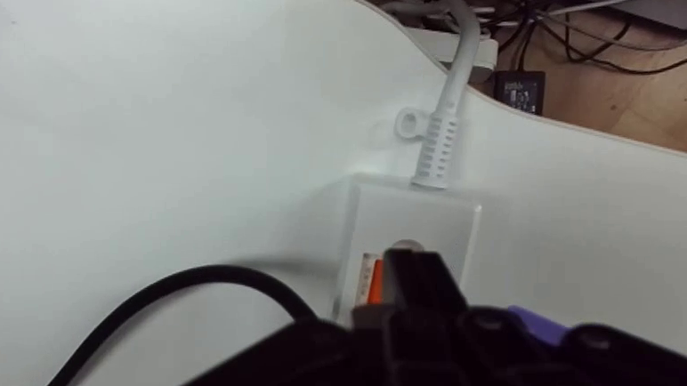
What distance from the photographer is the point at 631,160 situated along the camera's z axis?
0.893ft

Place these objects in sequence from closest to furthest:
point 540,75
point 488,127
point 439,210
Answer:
1. point 439,210
2. point 488,127
3. point 540,75

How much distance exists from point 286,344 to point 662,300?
0.222m

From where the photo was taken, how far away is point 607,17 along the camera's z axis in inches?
38.80

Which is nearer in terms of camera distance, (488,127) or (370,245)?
(370,245)

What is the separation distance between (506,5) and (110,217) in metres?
0.804

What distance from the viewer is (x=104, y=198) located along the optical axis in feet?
0.904

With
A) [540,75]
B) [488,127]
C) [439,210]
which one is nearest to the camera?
[439,210]

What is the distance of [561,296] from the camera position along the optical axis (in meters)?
0.284

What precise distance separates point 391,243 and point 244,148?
74 millimetres

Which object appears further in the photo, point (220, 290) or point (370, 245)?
point (220, 290)

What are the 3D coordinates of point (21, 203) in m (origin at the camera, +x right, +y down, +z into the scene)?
(-0.140, 0.004, 0.276)

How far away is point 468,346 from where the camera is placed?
4.85 inches

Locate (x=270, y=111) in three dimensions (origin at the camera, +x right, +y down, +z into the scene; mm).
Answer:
(-30, -33, 269)

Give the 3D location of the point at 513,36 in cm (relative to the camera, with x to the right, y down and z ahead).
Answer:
(24.3, -22.6, 97.5)

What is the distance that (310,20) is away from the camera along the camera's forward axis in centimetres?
26.2

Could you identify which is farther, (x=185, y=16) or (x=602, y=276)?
(x=602, y=276)

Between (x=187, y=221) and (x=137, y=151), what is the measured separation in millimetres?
36

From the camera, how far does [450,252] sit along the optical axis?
0.811 ft

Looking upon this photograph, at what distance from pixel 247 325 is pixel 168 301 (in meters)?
0.037

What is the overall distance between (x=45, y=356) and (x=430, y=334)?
0.230 meters

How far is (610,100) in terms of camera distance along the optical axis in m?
1.022

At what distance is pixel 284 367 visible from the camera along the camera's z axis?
109mm
